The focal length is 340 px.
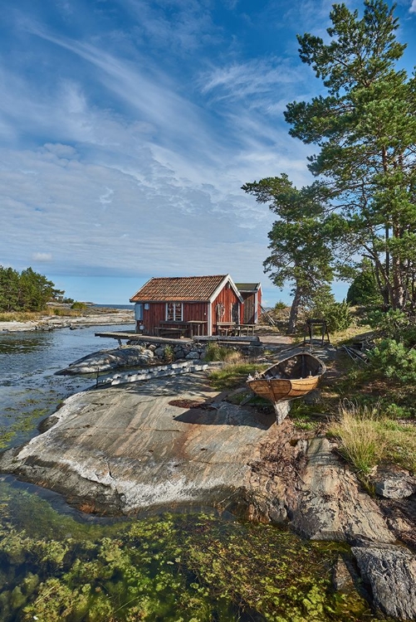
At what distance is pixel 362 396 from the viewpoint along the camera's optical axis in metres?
10.3

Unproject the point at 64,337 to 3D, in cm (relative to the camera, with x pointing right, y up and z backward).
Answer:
(-1703, -310, -4081)

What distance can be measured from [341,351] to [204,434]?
11.0 meters

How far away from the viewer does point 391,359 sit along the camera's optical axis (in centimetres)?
844

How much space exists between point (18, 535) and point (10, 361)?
67.5 ft

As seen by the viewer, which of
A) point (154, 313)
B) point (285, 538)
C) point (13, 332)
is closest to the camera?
point (285, 538)

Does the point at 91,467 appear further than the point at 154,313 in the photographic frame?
No

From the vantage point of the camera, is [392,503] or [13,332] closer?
[392,503]

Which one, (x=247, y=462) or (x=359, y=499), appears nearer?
(x=359, y=499)

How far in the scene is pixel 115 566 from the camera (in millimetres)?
5195

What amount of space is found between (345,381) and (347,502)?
640 cm

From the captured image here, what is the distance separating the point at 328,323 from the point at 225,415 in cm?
1706

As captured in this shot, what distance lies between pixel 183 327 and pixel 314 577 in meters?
21.5

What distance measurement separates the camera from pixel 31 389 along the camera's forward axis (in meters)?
16.2

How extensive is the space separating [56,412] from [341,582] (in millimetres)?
9695

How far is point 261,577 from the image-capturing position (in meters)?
4.97

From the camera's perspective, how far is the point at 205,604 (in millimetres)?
4594

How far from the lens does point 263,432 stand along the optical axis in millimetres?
9008

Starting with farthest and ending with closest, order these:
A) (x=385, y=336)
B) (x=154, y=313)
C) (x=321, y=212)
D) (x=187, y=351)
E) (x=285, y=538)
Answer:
1. (x=154, y=313)
2. (x=187, y=351)
3. (x=321, y=212)
4. (x=385, y=336)
5. (x=285, y=538)

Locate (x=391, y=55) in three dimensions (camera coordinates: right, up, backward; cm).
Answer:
(656, 915, -1230)

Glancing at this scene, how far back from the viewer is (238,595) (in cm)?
469

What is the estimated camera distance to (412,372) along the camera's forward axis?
25.7 feet

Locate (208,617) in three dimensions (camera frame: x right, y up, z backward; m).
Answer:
(0.01, -3.94, -4.42)
